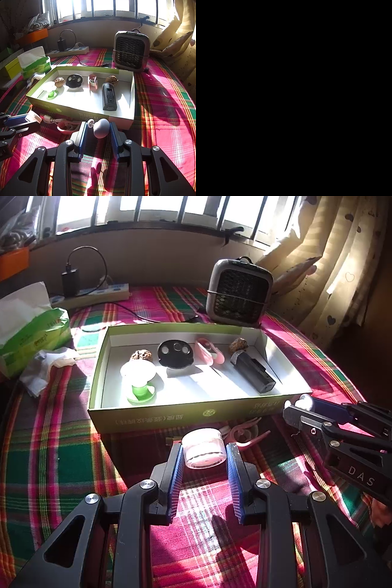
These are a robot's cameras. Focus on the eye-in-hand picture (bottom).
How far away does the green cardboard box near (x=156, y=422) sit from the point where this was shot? approximately 15.8 centimeters
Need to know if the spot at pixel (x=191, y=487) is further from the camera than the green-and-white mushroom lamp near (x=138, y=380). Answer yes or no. no
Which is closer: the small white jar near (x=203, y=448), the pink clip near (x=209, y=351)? the small white jar
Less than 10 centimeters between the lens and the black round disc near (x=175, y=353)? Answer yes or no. no
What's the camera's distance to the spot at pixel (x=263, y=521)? approximately 5.7 centimeters
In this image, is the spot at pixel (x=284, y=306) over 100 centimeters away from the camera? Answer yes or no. no
